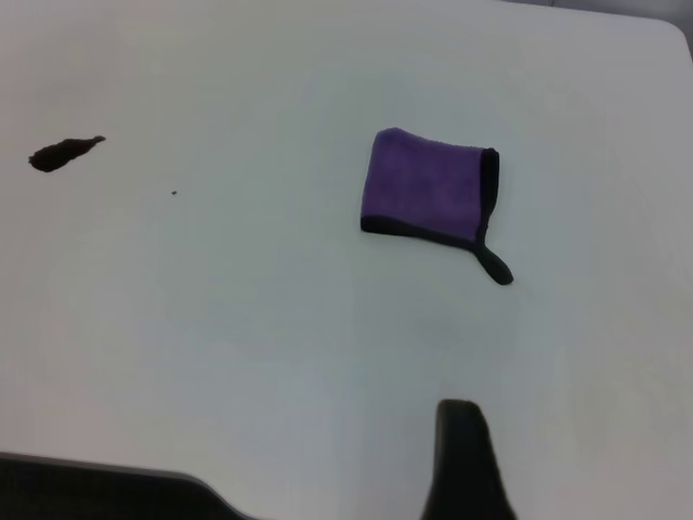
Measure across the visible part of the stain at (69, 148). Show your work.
Actual size ~ 6.3 cm
Edges: (32, 167), (96, 135)
Size in pixels = sqrt((96 - 32)**2 + (167 - 135)**2) = 72 px
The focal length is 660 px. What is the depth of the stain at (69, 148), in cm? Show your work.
Depth = focal length * actual size / size in pixels = 660 * 6.3 / 72 = 57.8 cm
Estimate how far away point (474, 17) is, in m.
0.74
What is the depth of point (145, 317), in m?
0.52
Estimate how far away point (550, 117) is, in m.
0.66
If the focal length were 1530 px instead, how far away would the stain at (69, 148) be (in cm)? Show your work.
Depth = focal length * actual size / size in pixels = 1530 * 6.3 / 72 = 133.9 cm
